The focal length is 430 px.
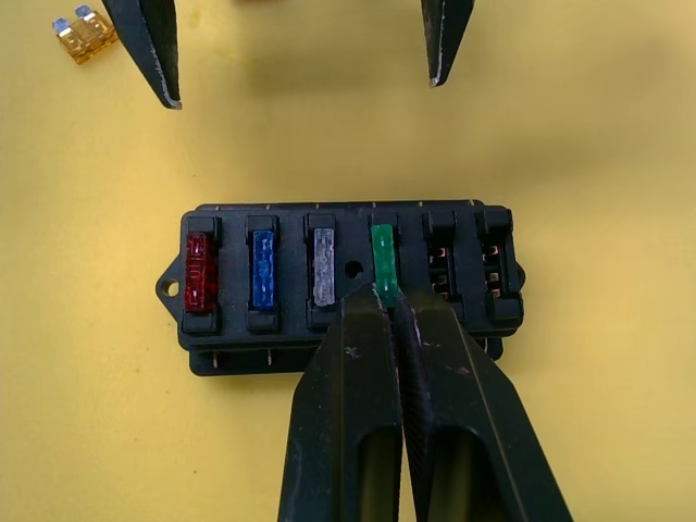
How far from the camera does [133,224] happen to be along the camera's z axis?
132 mm

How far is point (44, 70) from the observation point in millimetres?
141

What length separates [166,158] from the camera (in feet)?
0.453

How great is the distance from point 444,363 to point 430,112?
0.109 meters

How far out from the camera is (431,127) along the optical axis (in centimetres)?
14.9

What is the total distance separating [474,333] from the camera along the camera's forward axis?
4.32 inches

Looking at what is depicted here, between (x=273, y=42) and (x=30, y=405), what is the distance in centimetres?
13.7

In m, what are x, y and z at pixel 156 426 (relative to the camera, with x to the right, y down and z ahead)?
(-0.054, 0.048, 0.120)

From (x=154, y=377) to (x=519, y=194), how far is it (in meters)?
0.130

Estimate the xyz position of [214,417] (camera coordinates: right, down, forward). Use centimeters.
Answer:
(-3.8, 4.6, 12.2)

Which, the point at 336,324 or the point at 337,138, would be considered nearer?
the point at 336,324

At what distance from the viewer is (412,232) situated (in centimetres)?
11.1

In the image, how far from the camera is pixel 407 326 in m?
0.080

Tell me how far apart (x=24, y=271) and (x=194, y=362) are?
0.198 feet

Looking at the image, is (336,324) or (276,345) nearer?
(336,324)

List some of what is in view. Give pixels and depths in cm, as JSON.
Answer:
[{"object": "grey fuse", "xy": [323, 268], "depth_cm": 10.5}, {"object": "blue fuse", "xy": [262, 272], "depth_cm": 10.3}, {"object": "red fuse", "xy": [198, 272], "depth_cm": 10.2}, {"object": "green fuse", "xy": [383, 251], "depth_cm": 10.6}]

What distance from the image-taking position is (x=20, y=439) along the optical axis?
116mm

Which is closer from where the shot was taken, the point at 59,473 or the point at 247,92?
the point at 59,473
